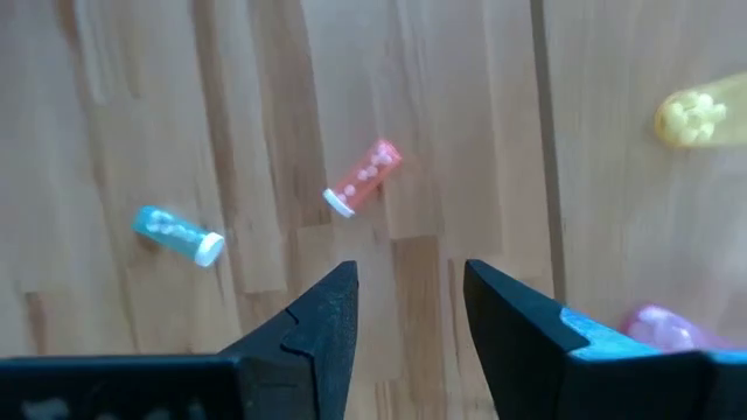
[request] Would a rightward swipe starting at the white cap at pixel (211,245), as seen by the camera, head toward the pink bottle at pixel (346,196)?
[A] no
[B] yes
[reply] B
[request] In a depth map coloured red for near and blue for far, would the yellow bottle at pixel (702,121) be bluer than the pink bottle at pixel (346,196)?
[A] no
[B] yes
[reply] A
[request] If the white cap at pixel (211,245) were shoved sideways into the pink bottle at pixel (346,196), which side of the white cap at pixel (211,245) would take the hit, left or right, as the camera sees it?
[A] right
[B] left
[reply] A
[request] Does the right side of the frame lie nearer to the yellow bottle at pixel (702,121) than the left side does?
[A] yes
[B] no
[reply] A
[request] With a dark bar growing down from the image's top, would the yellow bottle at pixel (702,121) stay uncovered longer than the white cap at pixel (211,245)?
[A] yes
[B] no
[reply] B
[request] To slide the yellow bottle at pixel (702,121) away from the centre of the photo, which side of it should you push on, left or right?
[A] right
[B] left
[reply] B
